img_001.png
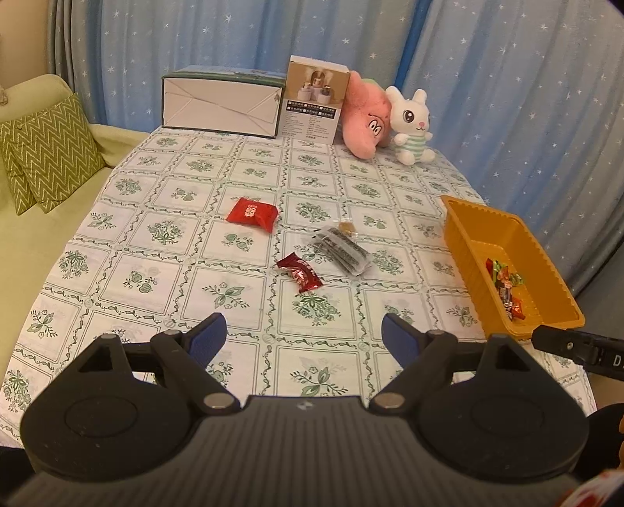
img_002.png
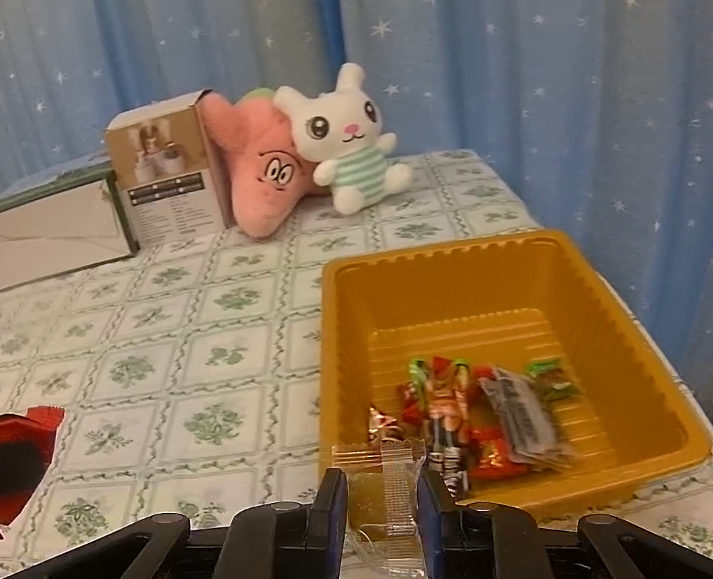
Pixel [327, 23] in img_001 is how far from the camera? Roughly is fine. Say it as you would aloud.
Six hundred ninety-three millimetres

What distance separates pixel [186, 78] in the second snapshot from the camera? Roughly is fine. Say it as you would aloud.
Nine hundred five millimetres

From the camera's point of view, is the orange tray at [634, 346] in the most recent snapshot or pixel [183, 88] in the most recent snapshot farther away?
Pixel [183, 88] in the most recent snapshot

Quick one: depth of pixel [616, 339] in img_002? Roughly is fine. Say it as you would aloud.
Three hundred thirty-four millimetres

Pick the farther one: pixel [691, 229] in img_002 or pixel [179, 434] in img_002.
Pixel [691, 229] in img_002

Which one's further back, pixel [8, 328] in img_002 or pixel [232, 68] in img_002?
Pixel [232, 68] in img_002

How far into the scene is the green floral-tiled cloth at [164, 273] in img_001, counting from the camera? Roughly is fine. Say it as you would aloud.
Three hundred seven millimetres

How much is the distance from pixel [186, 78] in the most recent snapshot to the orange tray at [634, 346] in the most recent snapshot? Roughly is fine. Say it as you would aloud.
Eight hundred eighty millimetres

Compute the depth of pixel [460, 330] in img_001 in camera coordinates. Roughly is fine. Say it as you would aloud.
Three hundred twenty-one millimetres

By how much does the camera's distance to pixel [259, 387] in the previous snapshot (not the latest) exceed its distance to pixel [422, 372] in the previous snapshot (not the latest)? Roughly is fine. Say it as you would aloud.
One hundred sixty-eight millimetres

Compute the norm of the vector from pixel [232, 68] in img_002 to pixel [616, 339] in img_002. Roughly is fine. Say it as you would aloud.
Seven hundred ninety-nine millimetres

